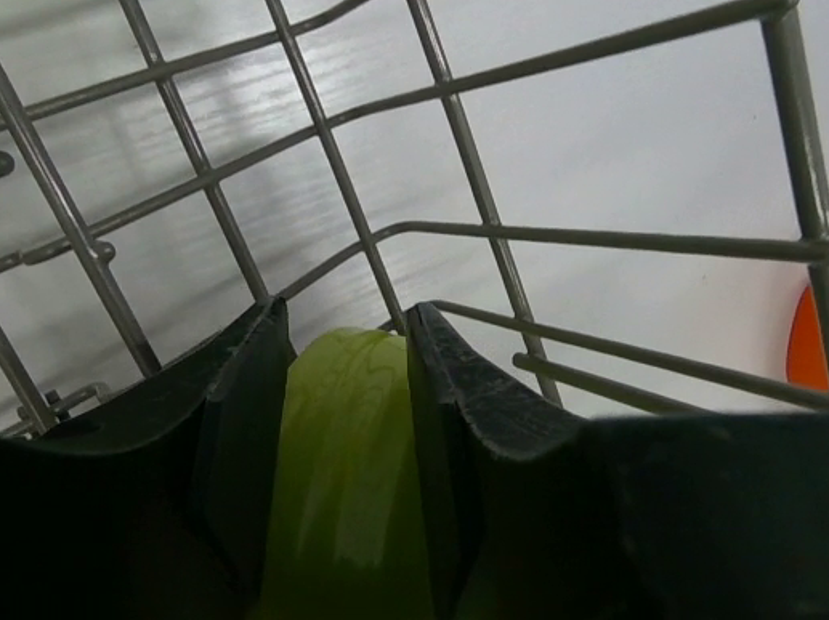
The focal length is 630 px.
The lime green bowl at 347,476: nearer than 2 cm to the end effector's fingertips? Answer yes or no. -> no
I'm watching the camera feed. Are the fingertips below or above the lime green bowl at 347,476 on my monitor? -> above
